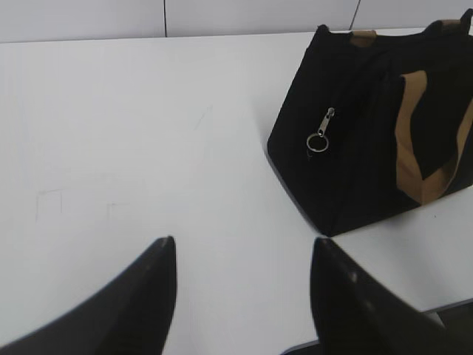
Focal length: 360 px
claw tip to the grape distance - not found
